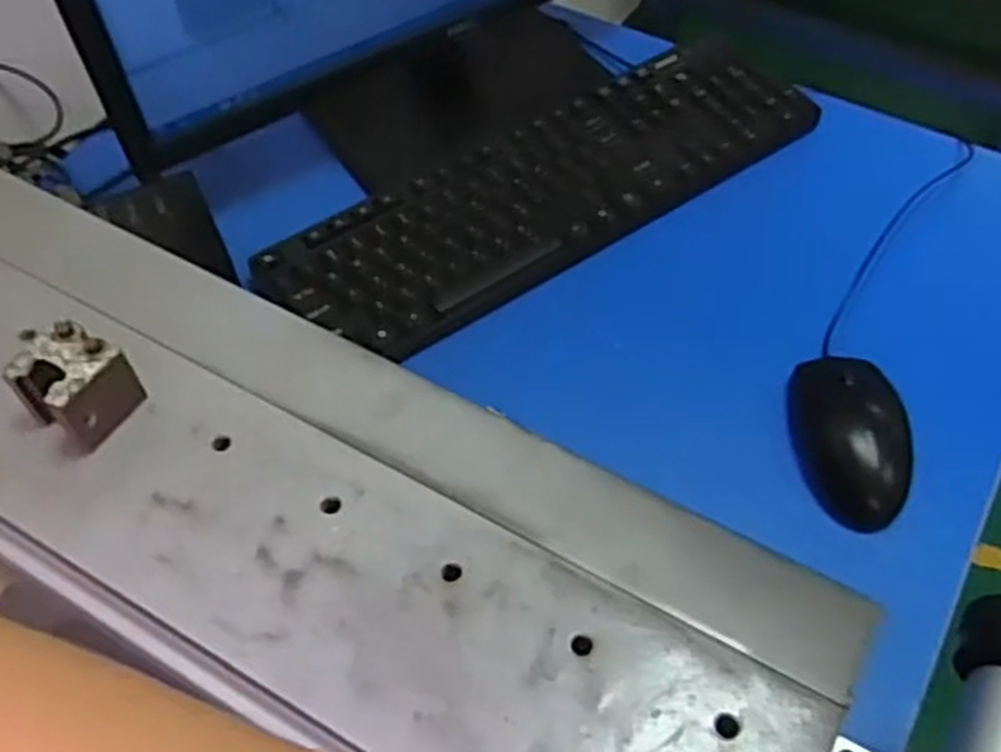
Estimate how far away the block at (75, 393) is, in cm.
34.7
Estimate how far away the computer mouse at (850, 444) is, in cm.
58.2
